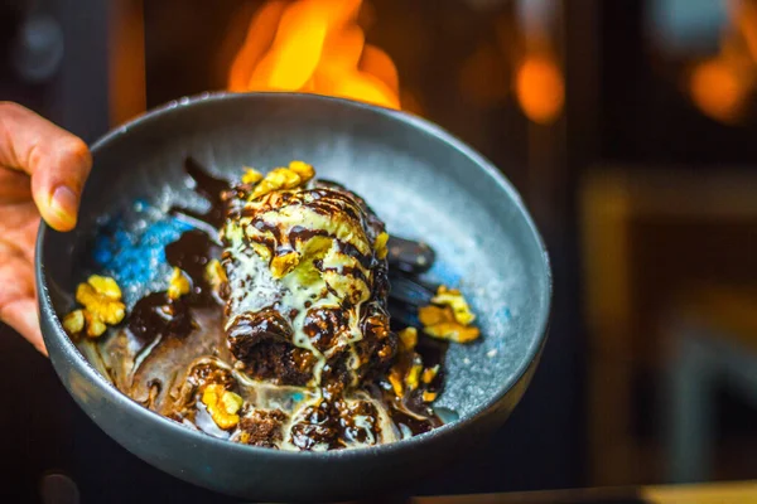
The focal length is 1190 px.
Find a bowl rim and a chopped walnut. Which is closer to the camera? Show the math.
Bowl rim: pixel (303, 455), depth ~ 43.2 cm
Chopped walnut: pixel (448, 316), depth ~ 52.8 cm
Depths: 43.2 < 52.8
Closer: bowl rim
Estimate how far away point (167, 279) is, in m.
0.512
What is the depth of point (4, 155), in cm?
52.6
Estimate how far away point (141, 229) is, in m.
0.522
